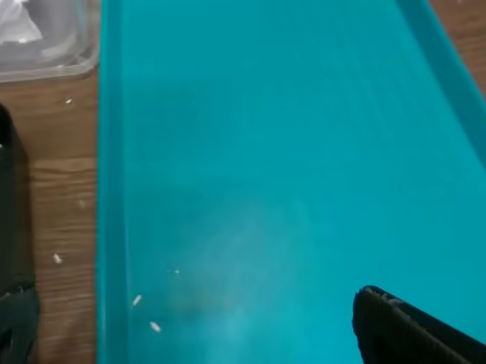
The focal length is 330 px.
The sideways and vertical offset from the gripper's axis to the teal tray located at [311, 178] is 8.1 cm to the right and 2.9 cm down.
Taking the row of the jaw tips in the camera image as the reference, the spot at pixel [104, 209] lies above it.
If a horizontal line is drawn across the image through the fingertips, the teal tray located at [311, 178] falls above it.
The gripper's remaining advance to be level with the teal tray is 14.4 cm.
